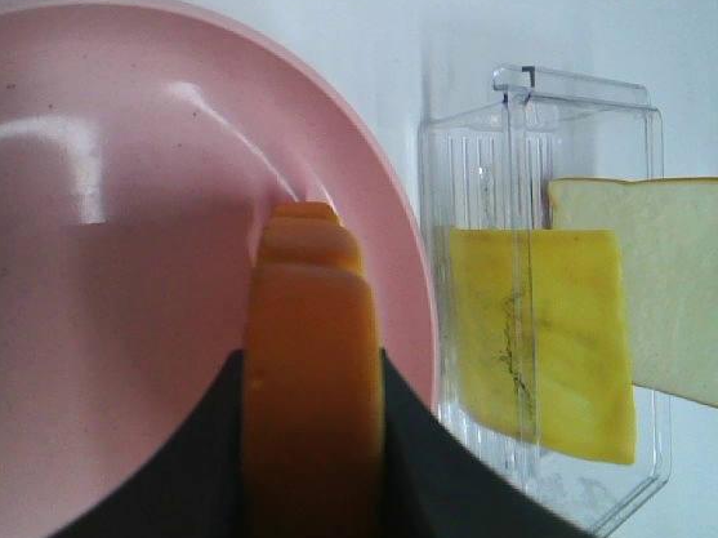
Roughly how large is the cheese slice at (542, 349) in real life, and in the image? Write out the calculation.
Real span ≈ 7.9 cm
Endpoints: (536, 232), (548, 447)
Span in the image = √((548 − 536)² + (447 − 232)²) = 215 px
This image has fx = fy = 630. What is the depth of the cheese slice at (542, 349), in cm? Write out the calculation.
Distance from the camera = focal length × real span / span in the image = 630 × 7.9 / 215 = 23.1 cm
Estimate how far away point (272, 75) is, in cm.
18.5
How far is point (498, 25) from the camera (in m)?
0.311
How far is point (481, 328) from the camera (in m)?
0.256
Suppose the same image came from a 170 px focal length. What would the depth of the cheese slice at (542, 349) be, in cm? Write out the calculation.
Distance from the camera = focal length × real span / span in the image = 170 × 7.9 / 215 = 6.2 cm
